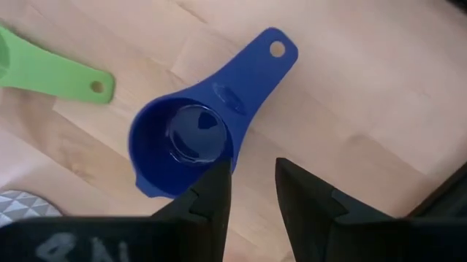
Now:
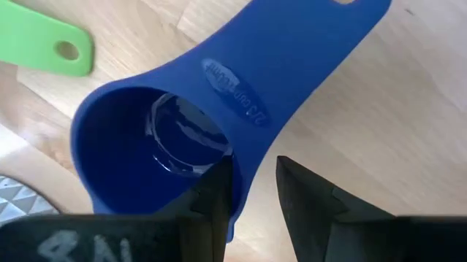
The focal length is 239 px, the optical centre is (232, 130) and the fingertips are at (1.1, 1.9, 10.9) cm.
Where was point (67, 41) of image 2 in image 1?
[98, 81]
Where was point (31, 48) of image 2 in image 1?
[73, 86]
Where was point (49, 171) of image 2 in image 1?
[63, 181]
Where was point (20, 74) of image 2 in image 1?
[56, 105]
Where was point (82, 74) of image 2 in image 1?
[105, 101]
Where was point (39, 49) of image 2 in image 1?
[79, 86]
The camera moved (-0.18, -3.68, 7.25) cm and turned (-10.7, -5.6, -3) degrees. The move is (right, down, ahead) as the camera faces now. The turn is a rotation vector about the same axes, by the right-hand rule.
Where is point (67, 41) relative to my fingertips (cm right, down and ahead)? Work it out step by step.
In image 1: (98, 81)
Lens distortion: small
Corrected for the turn = (98, 81) rotated by (10.7, 5.6, 3) degrees = (124, 29)
Parallax in x = 124 − 67 = 57 px
Pixels from centre = 124 − 232 = -108 px
Depth = (focal length × move right − pixels from centre × move ahead) ÷ parallax = (239 × (-0.18) − (-108) × 7.25) ÷ 57 = (-43.02 − (-783)) ÷ 57 = 739.98 ÷ 57 = 13.0 cm
Right of the camera = (x − centre x) × depth ÷ focal length = (67 − 232) × 13.0 ÷ 239 = -9.0 cm
Down from the camera = (y − centre y) × depth ÷ focal length = (41 − 130) × 13.0 ÷ 239 = -4.8 cm
Offset = (right, down, depth) − fingertips = (-9.0, -4.8, 13.0) − (1.1, 1.9, 10.9) = (-10.1, -6.7, 2.1) cm
Between the fingers? no
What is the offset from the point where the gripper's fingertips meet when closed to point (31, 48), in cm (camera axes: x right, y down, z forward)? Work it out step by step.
In image 1: (73, 86)
Lens distortion: small
Corrected for the turn = (73, 86) rotated by (10.7, 5.6, 3) degrees = (101, 34)
Parallax in x = 101 − 31 = 70 px
Pixels from centre = 101 − 232 = -131 px
Depth = (focal length × move right − pixels from centre × move ahead) ÷ parallax = (239 × (-0.18) − (-131) × 7.25) ÷ 70 = (-43.02 − (-949.75)) ÷ 70 = 906.73 ÷ 70 = 13.0 cm
Right of the camera ≈ -11.1 cm
Down from the camera ≈ -4.5 cm
Offset = (right, down, depth) − fingertips = (-11.1, -4.5, 13.0) − (1.1, 1.9, 10.9) = (-12.2, -6.4, 2.1) cm
Between the fingers? no
